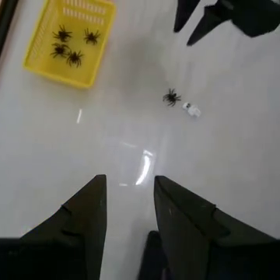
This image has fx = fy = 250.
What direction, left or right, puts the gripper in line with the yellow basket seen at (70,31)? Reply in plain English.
Relative to my fingers, the yellow basket seen at (70,31) is on my left.
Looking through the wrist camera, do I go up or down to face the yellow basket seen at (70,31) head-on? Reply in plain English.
To face the yellow basket seen at (70,31) head-on, the arm should shift in its camera frame up.
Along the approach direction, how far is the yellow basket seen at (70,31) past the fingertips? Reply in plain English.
The along-axis distance from the fingertips to the yellow basket seen at (70,31) works out to 39.4 cm.
